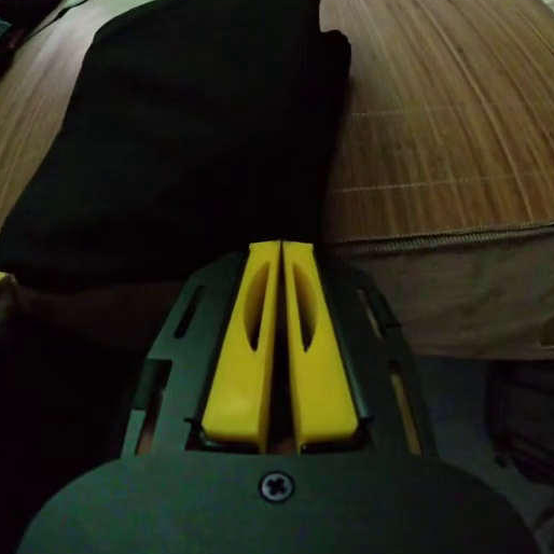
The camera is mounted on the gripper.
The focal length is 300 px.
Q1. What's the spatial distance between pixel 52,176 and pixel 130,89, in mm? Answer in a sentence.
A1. The segment joining pixel 52,176 and pixel 130,89 has a length of 104 millimetres.

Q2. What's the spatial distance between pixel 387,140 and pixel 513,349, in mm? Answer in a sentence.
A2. The segment joining pixel 387,140 and pixel 513,349 has a length of 207 millimetres.

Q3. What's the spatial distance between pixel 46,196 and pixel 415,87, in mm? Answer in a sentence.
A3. The segment joining pixel 46,196 and pixel 415,87 has a length of 310 millimetres.

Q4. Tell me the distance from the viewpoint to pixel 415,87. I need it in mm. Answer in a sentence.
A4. Relative to the camera, pixel 415,87 sits at a depth of 191 millimetres.

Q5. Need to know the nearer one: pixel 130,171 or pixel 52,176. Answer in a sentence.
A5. Weighing pixel 130,171 against pixel 52,176 for camera distance, the nearer is pixel 130,171.

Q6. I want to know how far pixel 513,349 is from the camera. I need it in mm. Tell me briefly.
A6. The camera depth at pixel 513,349 is 212 millimetres.

